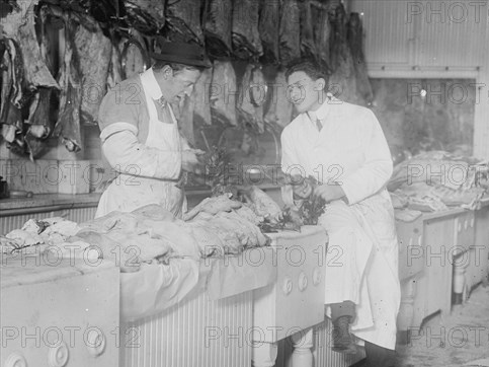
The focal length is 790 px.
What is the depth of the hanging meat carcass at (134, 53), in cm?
576.2
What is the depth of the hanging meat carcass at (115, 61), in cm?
560.5
